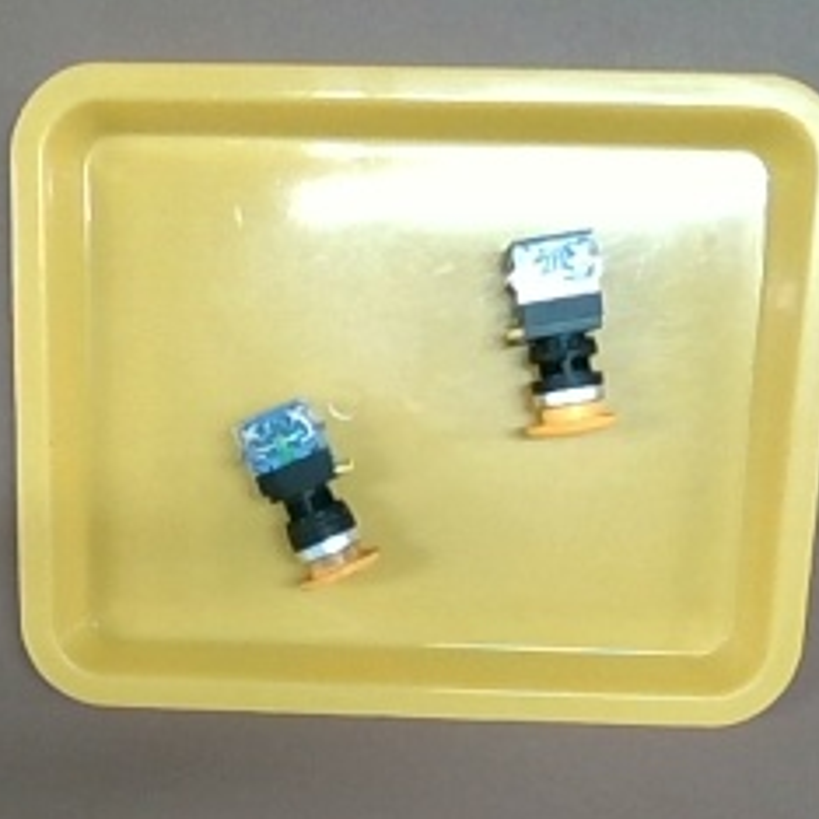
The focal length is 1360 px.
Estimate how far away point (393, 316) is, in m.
0.575
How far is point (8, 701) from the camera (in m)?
0.620
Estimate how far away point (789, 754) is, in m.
0.606
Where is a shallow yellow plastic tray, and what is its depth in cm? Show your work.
Position in the image: (243, 236)
Edges: (419, 711), (432, 71)
Size in pixels = √((432 − 419)² + (711 − 71)²) = 640 px
Real size ≈ 26.2 cm
Distance from the camera = focal length × real size ÷ size in pixels = 1360 × 26.2 ÷ 640 = 55.7 cm
